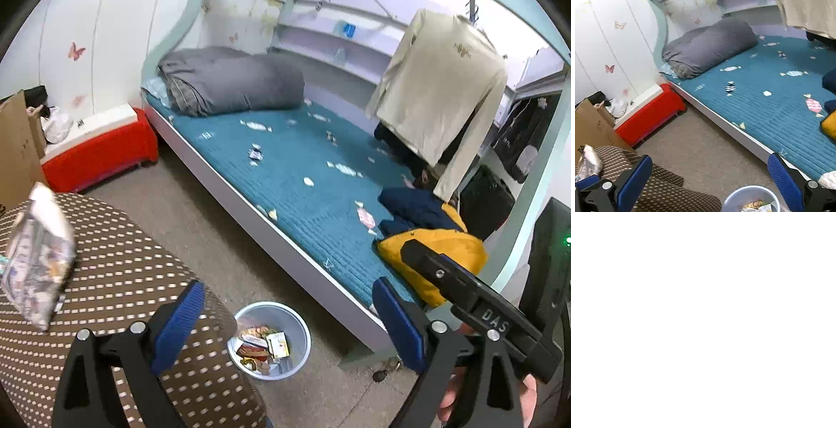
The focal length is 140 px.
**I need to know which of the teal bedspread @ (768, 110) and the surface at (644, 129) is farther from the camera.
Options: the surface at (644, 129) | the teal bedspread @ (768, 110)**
the surface at (644, 129)

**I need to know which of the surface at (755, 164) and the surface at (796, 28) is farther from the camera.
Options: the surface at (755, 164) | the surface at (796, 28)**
the surface at (755, 164)

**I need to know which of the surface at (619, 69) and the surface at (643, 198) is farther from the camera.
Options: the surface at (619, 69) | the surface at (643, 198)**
the surface at (619, 69)

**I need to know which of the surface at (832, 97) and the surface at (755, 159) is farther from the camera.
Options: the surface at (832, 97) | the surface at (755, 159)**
the surface at (755, 159)

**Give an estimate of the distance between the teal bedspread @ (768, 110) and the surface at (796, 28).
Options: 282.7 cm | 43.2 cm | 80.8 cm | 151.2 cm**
43.2 cm

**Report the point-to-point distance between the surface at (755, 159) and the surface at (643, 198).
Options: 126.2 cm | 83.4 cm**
83.4 cm

